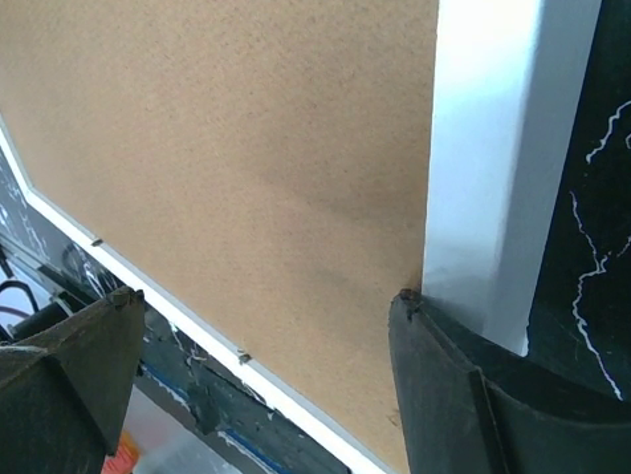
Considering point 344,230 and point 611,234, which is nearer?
point 611,234

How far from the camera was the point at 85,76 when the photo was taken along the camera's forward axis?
228mm

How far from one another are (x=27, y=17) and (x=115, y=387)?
0.188m

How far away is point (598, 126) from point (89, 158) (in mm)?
228

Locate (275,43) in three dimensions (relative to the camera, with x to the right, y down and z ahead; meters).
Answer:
(-0.010, -0.048, 0.142)

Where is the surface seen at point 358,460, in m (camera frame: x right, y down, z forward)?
(0.016, 0.085, 0.219)

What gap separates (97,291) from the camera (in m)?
0.489

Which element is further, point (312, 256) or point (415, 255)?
point (312, 256)

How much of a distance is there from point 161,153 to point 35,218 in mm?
369

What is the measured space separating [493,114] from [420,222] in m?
0.040

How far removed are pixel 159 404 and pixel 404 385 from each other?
0.470 meters

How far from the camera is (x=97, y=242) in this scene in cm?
32.4

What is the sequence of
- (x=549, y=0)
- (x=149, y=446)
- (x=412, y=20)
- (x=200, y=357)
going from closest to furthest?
(x=549, y=0), (x=412, y=20), (x=200, y=357), (x=149, y=446)

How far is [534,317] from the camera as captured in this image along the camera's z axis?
0.504 ft

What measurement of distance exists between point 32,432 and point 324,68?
0.096m

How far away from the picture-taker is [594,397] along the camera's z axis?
0.079 meters

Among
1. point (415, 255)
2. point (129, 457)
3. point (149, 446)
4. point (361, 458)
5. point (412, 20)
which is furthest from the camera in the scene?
point (129, 457)

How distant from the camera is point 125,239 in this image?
0.295m

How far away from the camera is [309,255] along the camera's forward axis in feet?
0.590

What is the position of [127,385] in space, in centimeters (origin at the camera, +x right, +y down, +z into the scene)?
(-4.4, 3.4, 13.2)

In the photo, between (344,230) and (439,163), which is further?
(344,230)

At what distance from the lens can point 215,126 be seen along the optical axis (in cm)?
18.0

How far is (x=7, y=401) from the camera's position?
76 millimetres
